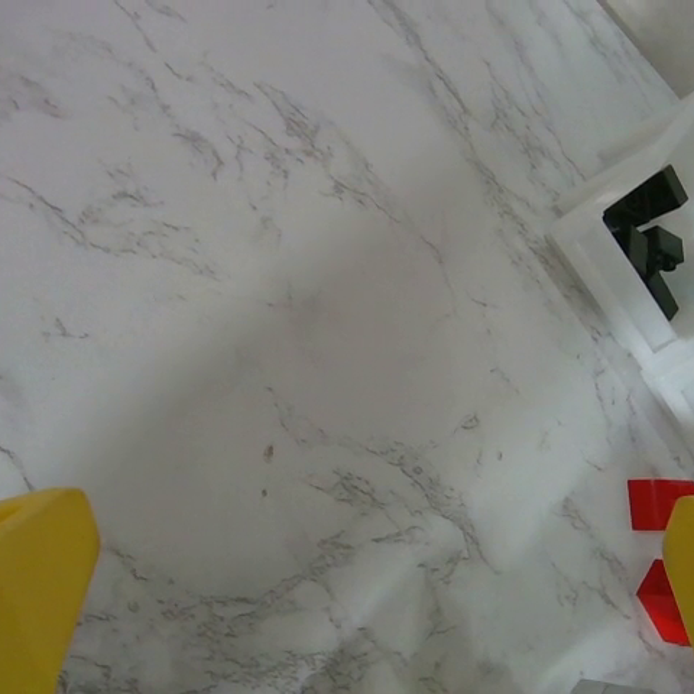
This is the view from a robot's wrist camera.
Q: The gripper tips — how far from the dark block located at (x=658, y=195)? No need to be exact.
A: Something like 43 centimeters.
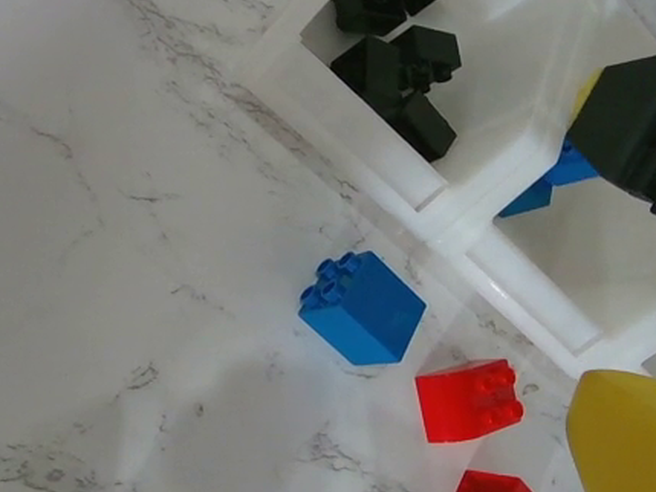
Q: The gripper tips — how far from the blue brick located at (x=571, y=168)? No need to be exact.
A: Something like 28 centimeters.
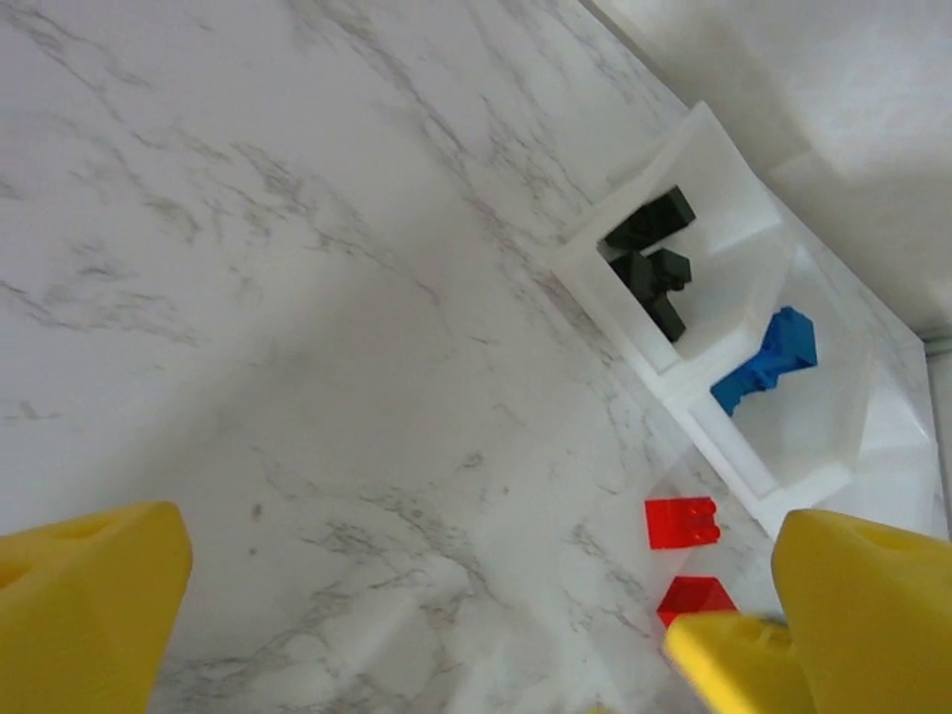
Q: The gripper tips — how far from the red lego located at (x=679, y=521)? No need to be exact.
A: Something like 32 centimeters.
